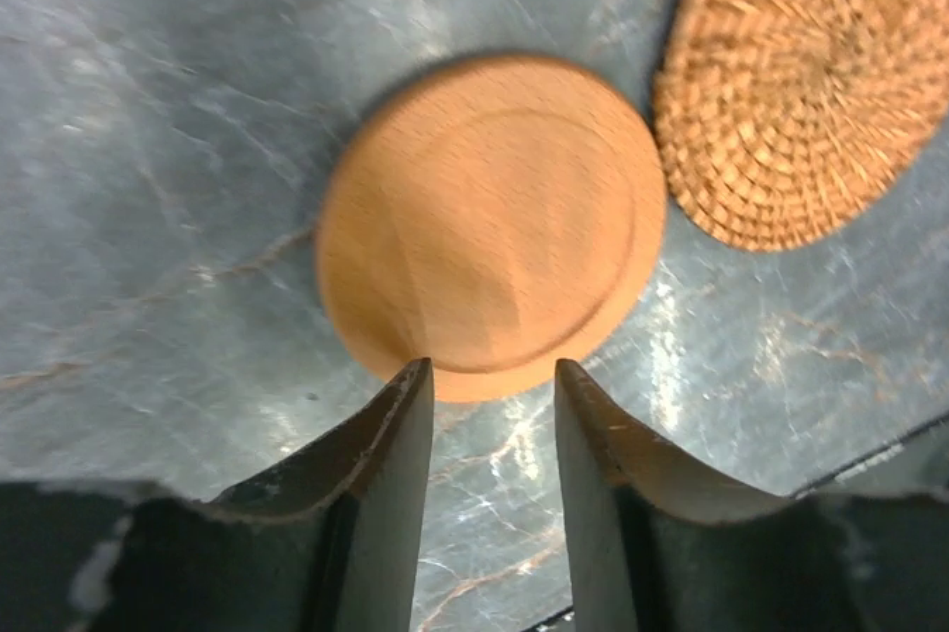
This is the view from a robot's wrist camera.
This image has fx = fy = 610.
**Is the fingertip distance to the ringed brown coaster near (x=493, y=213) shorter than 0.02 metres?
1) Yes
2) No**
2

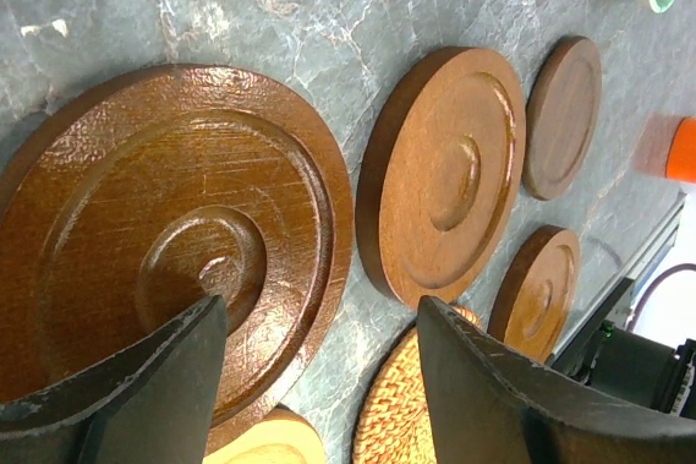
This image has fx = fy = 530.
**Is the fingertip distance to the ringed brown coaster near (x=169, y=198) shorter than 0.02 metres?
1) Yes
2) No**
2

